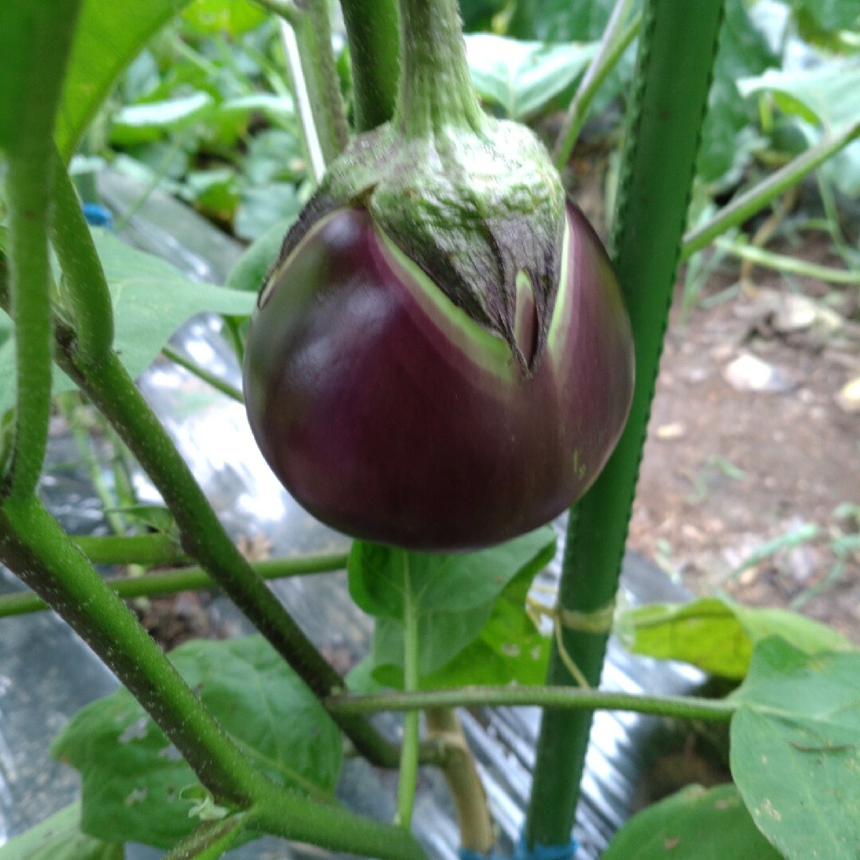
Operator: Please report the distance between the lens and the branch at (534, 700). Roughly is fine.
Robot: roughly 37 centimeters
Operator: Measure the branch at (534, 700) for me, longest side. Roughly is fine.
Robot: roughly 12 centimeters
Operator: dist the plant stem at (213, 533) to the green leaf at (158, 770)? Roughly is fine.
Robot: roughly 13 centimeters
